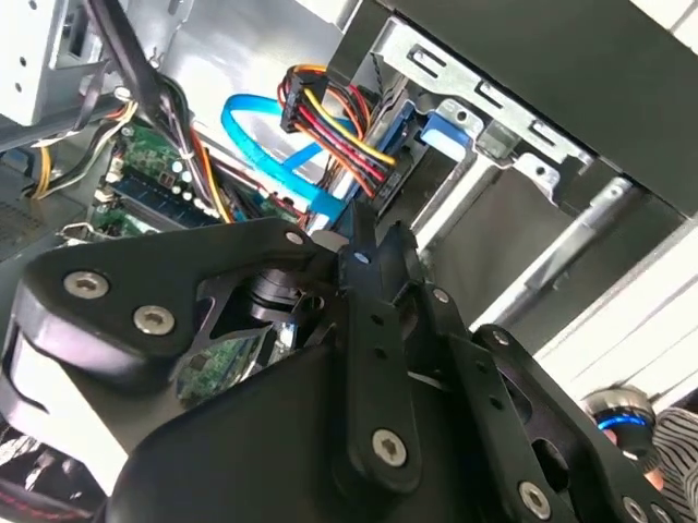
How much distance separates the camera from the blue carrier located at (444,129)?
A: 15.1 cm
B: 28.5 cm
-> A
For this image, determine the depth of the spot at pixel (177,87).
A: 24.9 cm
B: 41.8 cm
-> A
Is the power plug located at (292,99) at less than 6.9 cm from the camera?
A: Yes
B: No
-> B
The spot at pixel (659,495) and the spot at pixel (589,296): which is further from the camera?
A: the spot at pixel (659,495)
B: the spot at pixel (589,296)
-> B
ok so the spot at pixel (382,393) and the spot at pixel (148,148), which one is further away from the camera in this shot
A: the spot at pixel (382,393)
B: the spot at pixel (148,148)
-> B
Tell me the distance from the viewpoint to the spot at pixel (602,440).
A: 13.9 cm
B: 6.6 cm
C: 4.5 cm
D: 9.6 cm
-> D
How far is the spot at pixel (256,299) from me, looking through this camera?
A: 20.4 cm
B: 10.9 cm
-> B
